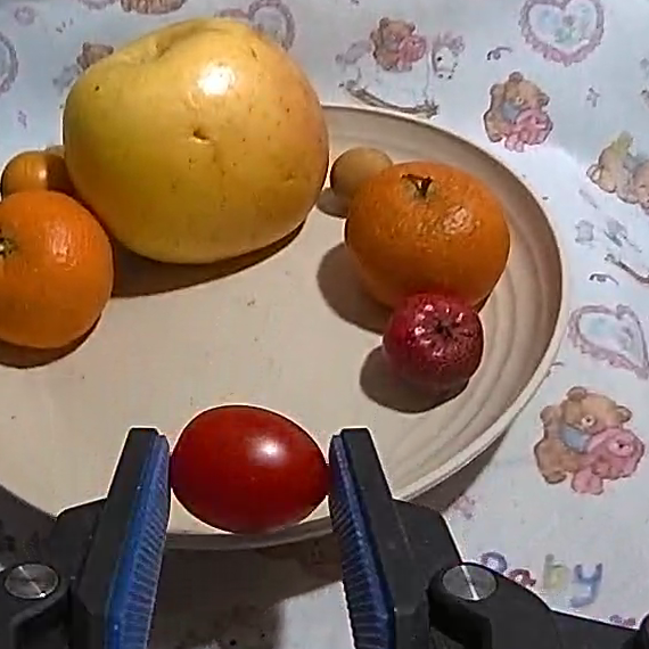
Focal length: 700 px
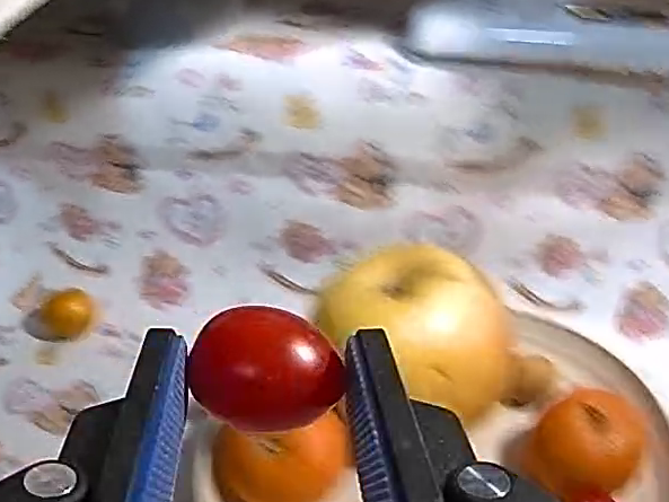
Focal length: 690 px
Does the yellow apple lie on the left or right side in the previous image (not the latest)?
Left.
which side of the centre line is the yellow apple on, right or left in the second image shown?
Right.
